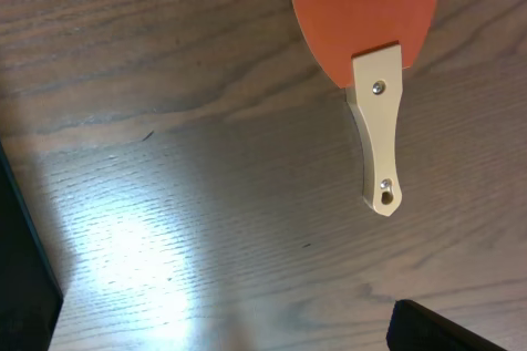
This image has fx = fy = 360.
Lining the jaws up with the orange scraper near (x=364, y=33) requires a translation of 0.095 m to the right and 0.072 m up.
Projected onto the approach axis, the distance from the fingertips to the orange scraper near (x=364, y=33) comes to 0.182 m.
